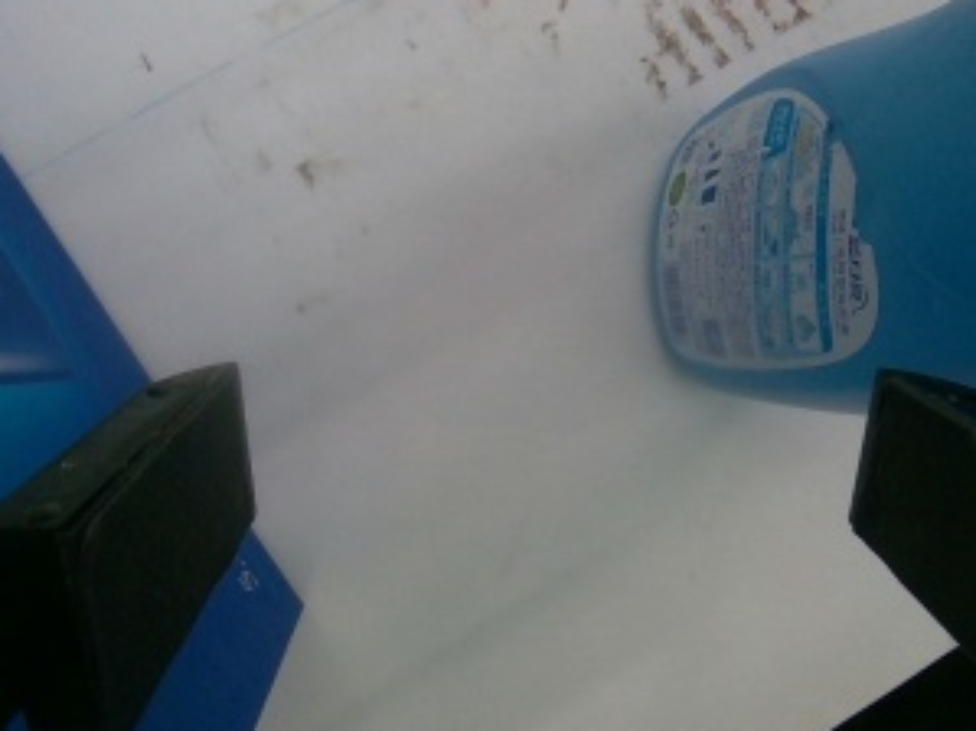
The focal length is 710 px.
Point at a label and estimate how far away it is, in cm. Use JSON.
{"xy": [762, 259], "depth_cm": 15.9}
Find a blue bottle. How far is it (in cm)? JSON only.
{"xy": [915, 217], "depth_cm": 11.2}
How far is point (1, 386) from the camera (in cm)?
14.1
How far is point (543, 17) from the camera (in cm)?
22.8
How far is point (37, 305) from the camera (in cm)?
17.6
